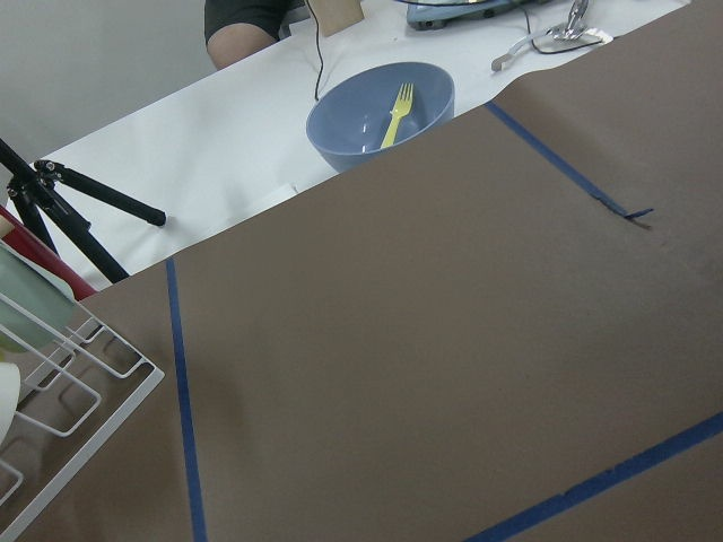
How far does pixel x=296, y=171 sit from pixel x=288, y=215, in millimeters? Number only. Answer: 241
Range to pixel x=493, y=143, in millimeters? Number only. Answer: 538
What is the range offset of pixel x=257, y=46 behind pixel x=119, y=218, in millimeters? Number only. Answer: 268
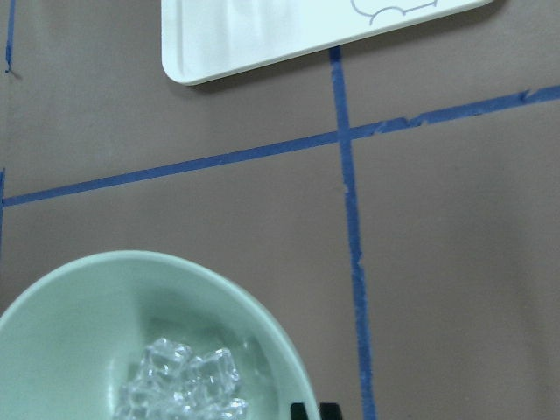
How far does pixel x=483, y=318 sit from pixel x=163, y=29, in millimeters? Number only. Answer: 413
Range to pixel x=163, y=29, in millimeters? Number only. Answer: 436
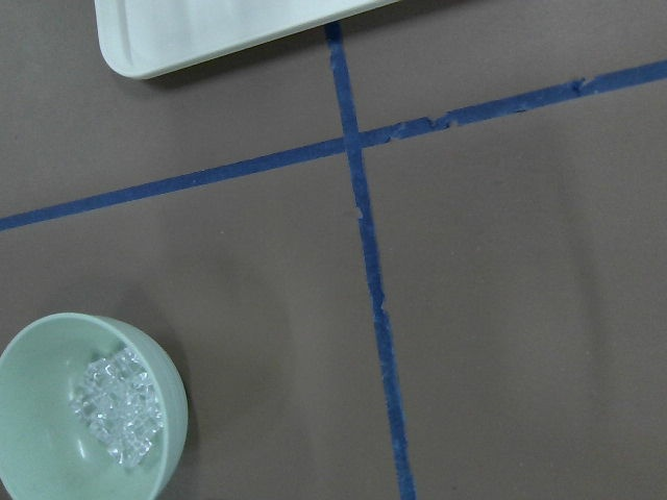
How far does pixel x=233, y=98 sit from pixel x=507, y=196, in millimeters? Number only. Answer: 188
Range to pixel x=455, y=445, in millimeters? Number only. Answer: 283
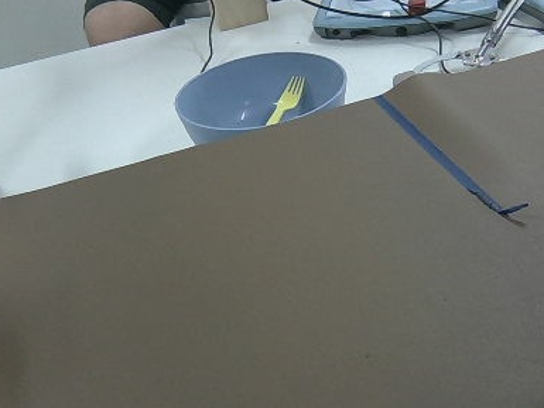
How far does pixel x=458, y=61 sit from pixel x=232, y=335, in millimeters? Number only. Answer: 642
Range to pixel x=52, y=391, in millimeters? Number only. Answer: 414
